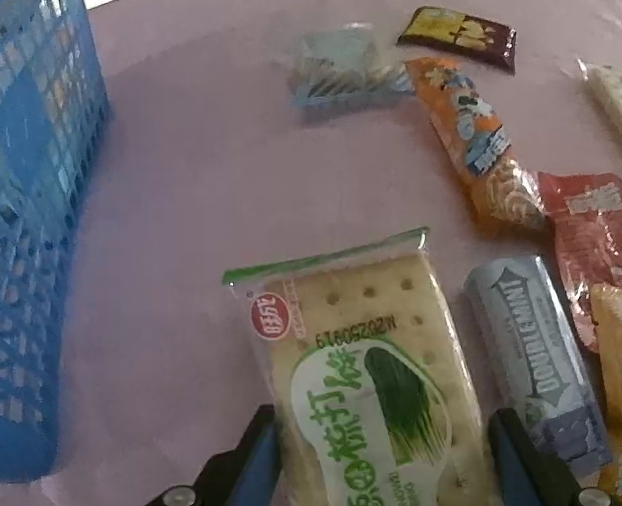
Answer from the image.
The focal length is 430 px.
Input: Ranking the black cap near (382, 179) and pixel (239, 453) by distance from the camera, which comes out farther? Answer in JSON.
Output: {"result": null}
Input: Estimate, in the real 3D scene, the distance from the cloth near (209, 181) to pixel (29, 404). Give it in m. No need to be exact. Answer in JSON.
Output: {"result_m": 0.12}
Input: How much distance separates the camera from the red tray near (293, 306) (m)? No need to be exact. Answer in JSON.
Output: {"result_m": null}
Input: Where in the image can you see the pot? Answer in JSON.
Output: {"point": null}
